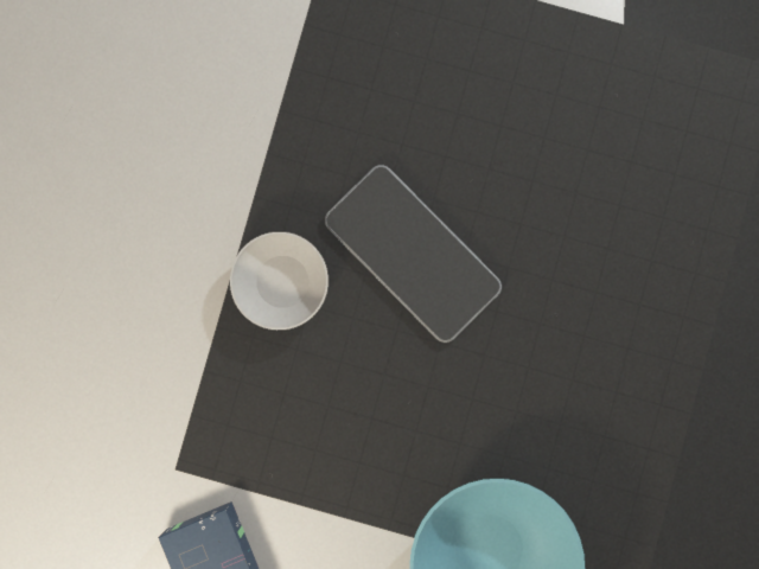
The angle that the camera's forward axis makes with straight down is 2 deg.
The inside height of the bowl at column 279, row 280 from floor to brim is 2.2 cm.
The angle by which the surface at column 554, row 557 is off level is 50 deg.
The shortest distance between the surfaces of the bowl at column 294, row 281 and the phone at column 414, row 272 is 2.3 cm.
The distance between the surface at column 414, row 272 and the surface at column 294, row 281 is 10.8 cm.
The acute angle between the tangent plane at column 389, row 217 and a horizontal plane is 0 deg.
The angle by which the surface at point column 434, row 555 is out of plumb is 46 deg.
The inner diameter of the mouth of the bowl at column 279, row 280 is 8.2 cm.
